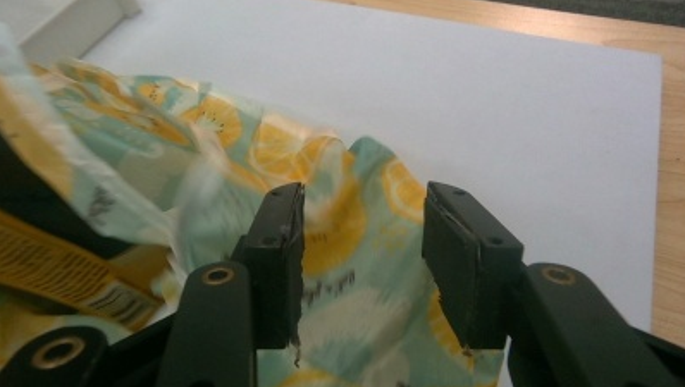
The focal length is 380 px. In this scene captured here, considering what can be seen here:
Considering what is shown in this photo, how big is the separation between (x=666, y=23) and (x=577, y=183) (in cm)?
141.0

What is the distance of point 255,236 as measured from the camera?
7.6 cm

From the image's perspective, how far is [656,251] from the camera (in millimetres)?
194

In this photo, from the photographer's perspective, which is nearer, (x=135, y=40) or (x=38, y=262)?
(x=38, y=262)

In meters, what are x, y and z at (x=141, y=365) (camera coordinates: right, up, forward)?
(-0.033, -0.028, 0.060)

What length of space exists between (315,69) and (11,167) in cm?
19.5

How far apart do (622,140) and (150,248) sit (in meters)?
0.254

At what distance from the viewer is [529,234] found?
0.189 metres

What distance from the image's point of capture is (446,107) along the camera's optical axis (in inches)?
9.28

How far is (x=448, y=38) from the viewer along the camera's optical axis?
26.8 centimetres

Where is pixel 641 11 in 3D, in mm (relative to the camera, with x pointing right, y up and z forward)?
(955, 584, 1212)

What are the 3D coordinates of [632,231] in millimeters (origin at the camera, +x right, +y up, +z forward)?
(143, -19, 187)

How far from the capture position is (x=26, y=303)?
0.139m

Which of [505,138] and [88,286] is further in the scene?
[505,138]

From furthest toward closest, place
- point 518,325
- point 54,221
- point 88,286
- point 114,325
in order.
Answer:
point 114,325
point 88,286
point 54,221
point 518,325

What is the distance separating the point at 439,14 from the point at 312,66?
0.126 m

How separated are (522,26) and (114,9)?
33.6 centimetres

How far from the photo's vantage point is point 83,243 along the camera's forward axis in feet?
0.440

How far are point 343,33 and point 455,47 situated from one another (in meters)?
0.083

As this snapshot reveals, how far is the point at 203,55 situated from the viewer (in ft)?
0.939

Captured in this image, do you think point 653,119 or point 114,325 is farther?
point 653,119

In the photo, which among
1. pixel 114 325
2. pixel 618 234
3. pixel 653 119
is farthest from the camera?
pixel 653 119

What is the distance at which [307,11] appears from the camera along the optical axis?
0.990 ft
